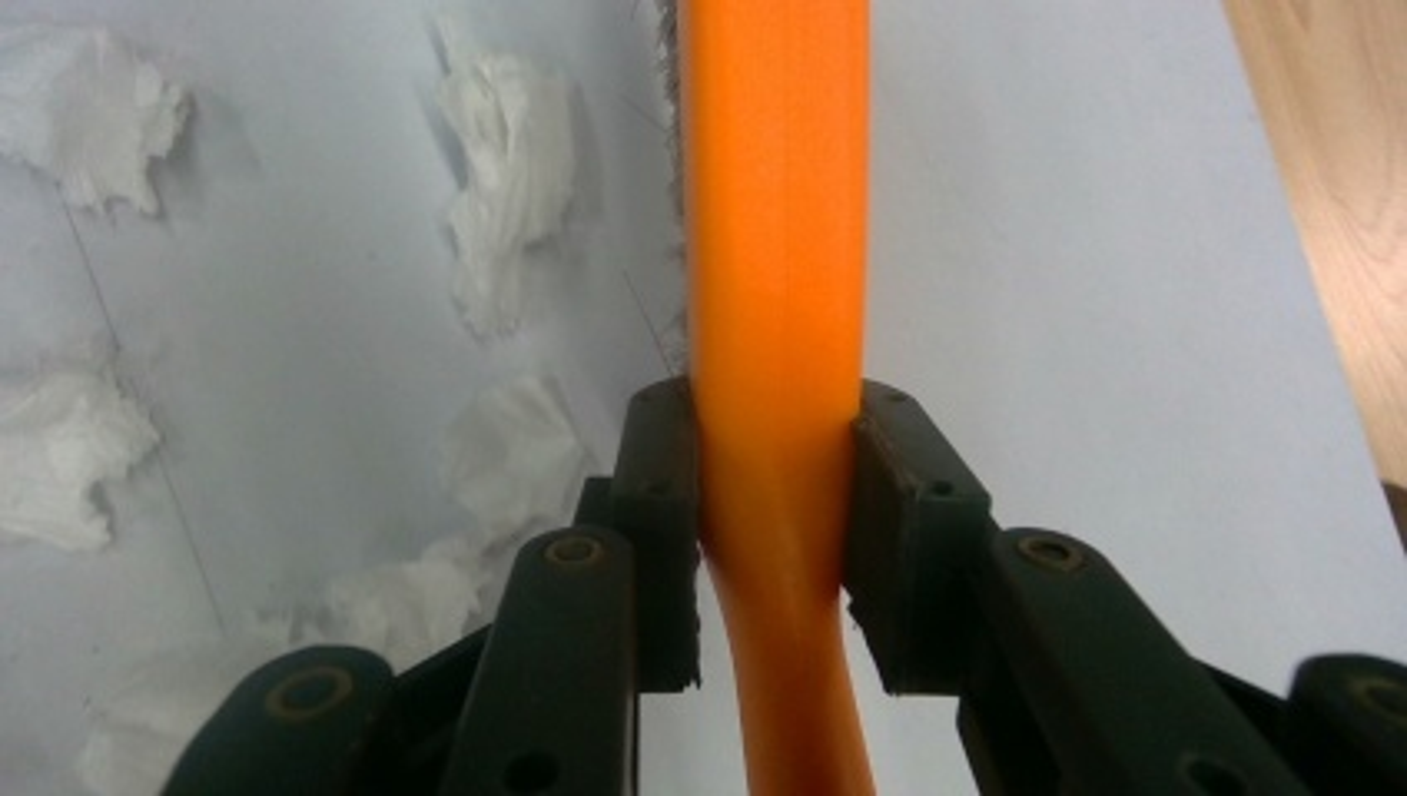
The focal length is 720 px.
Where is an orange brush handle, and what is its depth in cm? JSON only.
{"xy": [774, 54], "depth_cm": 8.2}
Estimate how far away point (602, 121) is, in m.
0.174
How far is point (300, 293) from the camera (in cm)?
16.1
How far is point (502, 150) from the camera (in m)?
0.151
